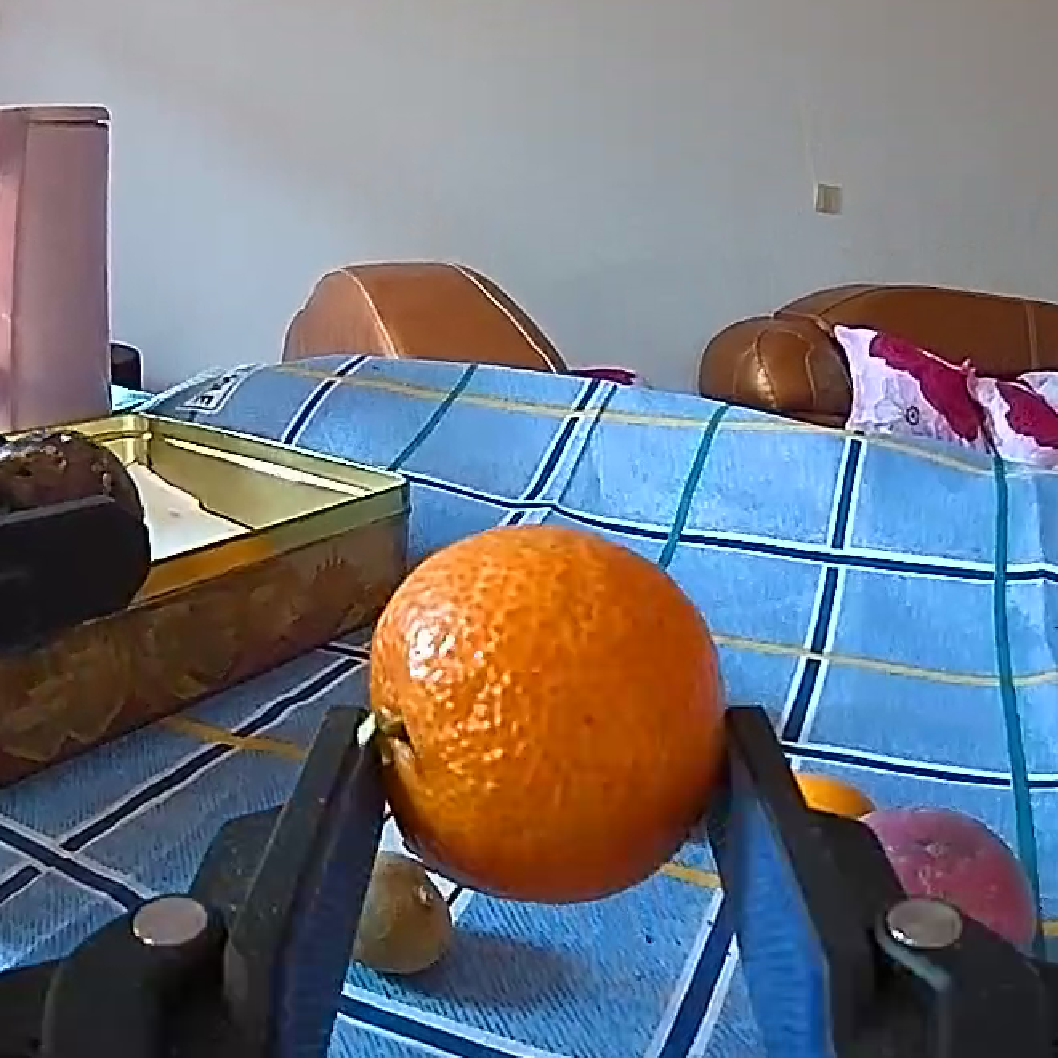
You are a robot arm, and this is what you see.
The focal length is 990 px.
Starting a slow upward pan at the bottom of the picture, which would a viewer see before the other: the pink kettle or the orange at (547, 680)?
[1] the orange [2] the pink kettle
1
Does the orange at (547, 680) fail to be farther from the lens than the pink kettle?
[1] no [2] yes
2
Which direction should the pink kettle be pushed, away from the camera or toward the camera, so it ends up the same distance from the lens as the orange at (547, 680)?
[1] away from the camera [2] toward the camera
2
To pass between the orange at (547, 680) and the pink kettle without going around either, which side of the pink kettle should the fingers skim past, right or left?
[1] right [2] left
1
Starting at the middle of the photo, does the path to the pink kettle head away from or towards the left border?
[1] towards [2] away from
1
